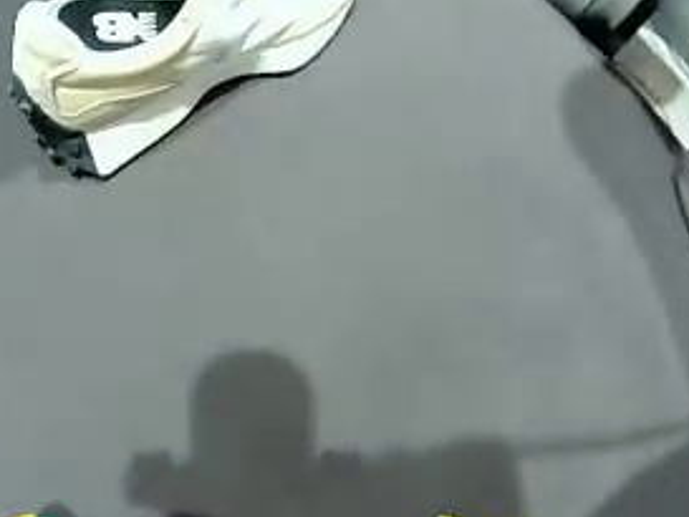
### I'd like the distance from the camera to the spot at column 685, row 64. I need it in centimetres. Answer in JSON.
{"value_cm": 88}

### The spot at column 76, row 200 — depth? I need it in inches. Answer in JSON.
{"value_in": 12}

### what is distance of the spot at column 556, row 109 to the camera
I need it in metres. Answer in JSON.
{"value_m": 0.43}

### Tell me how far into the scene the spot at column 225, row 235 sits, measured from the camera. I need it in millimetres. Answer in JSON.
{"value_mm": 324}

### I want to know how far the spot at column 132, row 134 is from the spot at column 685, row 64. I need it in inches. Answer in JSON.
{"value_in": 42}

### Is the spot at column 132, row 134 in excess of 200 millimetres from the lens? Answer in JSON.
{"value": true}

